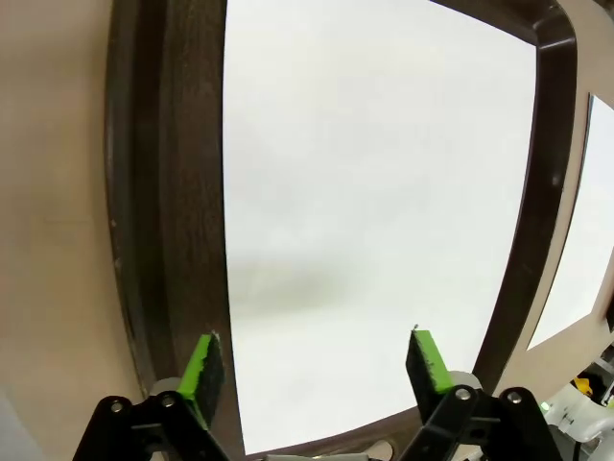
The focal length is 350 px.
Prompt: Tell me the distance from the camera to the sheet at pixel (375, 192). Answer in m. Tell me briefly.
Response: 0.179 metres, roughly.

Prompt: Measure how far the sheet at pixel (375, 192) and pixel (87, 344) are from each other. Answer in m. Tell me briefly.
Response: About 0.172 metres, straight-line.

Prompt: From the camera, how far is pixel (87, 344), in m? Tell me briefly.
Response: I'd estimate 0.148 metres.

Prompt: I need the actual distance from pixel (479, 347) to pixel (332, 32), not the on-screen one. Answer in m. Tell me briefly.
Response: 0.279 metres or so.

